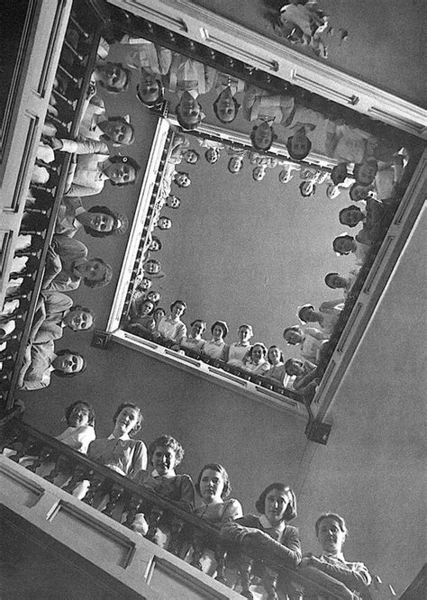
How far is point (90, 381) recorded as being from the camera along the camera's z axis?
9.95 m

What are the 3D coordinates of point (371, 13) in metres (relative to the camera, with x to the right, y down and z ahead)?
(1.40, -2.55, 4.77)

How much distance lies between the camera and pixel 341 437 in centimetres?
764

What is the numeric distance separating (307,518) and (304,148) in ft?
16.7

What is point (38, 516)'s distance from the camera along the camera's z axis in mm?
4117

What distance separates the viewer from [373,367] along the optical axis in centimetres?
718

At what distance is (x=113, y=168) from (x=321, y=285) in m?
8.43

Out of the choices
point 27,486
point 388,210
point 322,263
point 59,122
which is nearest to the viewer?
point 27,486

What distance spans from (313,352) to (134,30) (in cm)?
523

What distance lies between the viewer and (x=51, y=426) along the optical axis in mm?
9750

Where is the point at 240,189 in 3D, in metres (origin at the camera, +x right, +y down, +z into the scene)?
(0.68, -2.82, 13.73)

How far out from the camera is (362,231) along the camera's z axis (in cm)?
680

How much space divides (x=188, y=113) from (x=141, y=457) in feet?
13.4

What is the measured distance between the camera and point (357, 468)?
7.40m

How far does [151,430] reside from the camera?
9359 millimetres

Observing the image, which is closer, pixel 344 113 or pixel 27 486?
pixel 27 486

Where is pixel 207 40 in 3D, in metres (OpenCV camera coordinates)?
(-0.06, -2.53, 5.25)

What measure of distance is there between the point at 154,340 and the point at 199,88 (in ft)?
16.5

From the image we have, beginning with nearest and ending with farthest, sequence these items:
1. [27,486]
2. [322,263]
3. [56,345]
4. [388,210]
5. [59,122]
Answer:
[27,486] < [59,122] < [388,210] < [56,345] < [322,263]

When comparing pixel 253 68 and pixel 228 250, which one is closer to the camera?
pixel 253 68

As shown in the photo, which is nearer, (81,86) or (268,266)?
(81,86)

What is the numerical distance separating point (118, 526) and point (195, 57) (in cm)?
464

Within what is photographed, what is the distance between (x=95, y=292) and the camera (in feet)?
32.5
